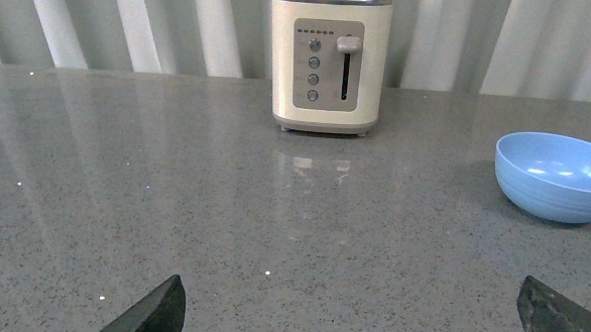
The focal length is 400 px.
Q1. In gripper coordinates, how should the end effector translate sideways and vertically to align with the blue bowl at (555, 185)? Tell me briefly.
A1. Go 21.3 centimetres right and 9.5 centimetres down.

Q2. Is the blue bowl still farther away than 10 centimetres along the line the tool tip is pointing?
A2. yep

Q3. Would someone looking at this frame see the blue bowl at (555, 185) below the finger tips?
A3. Nope.

